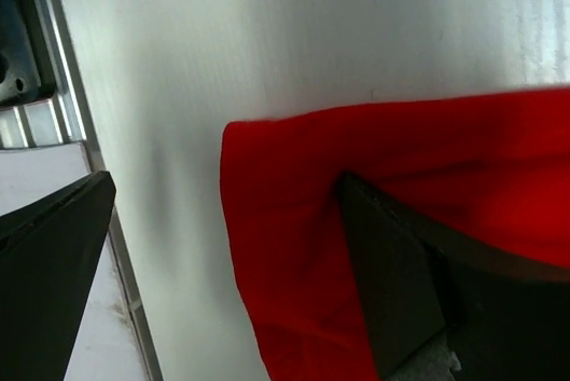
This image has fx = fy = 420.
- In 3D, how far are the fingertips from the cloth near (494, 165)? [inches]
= 3.3
